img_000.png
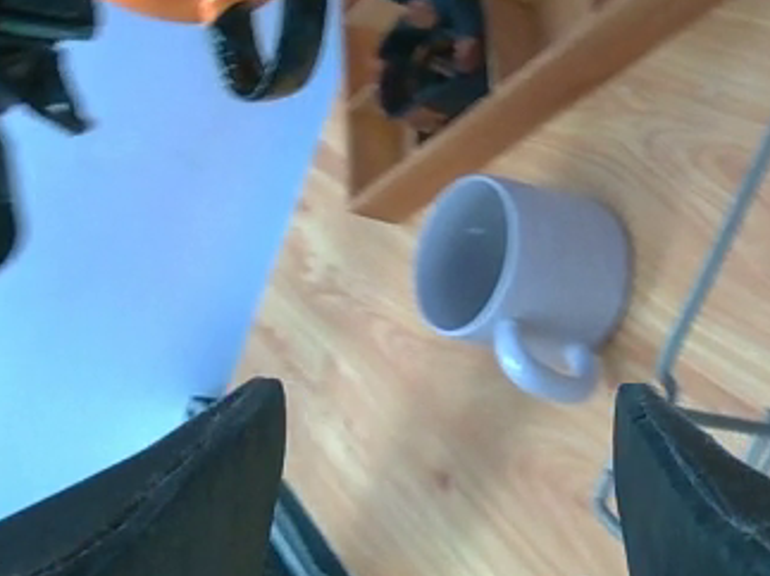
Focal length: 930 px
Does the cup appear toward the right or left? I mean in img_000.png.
right

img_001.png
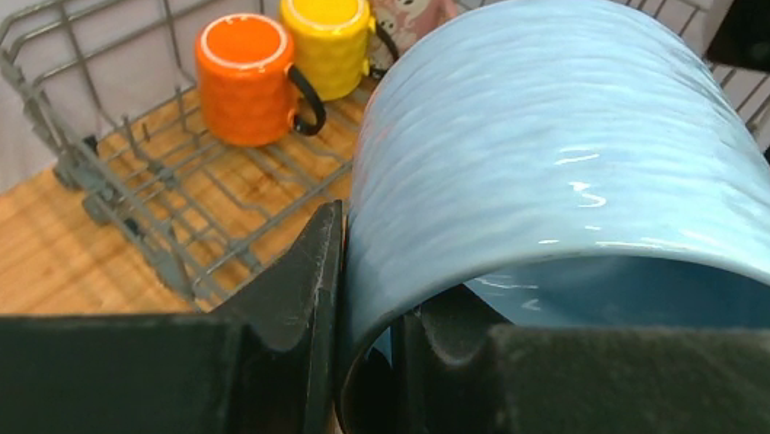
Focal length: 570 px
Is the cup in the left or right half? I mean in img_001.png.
left

